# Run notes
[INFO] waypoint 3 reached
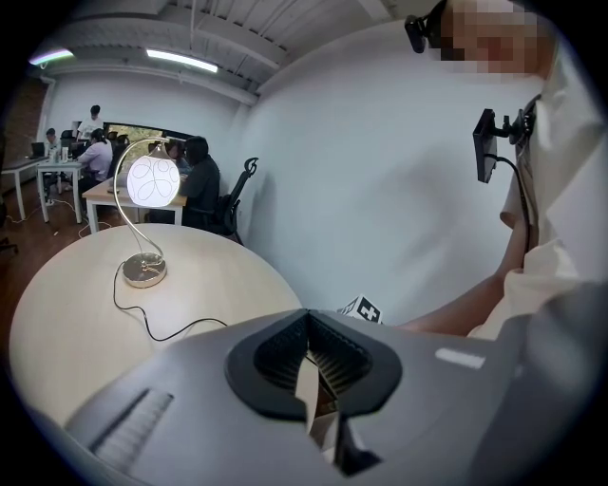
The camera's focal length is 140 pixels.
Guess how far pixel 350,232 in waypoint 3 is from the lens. That's 72.7 cm.
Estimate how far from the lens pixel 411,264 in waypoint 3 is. Around 50.5 cm.
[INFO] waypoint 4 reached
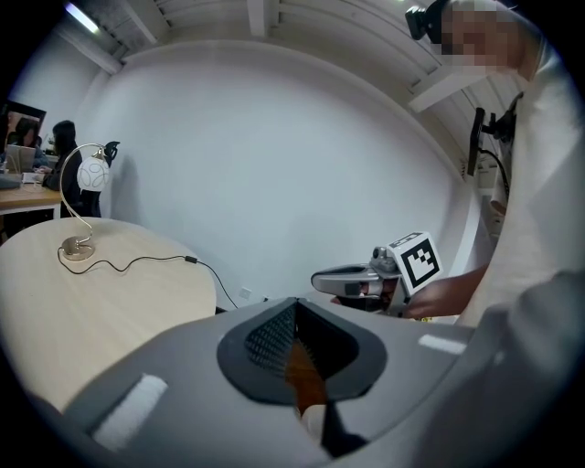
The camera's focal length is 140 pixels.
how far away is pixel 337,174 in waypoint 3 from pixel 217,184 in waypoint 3 They're about 110.2 cm apart.
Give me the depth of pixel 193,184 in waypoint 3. Around 91.2 cm.
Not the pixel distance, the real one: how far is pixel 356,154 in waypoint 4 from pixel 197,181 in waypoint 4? Approximately 129.8 cm.
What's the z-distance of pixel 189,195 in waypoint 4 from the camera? I'd estimate 92.8 cm.
